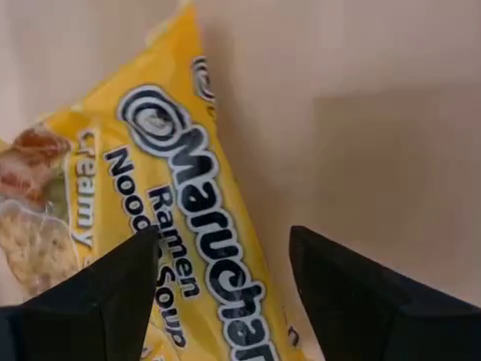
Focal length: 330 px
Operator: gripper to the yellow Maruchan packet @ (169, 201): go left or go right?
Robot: My answer: left.
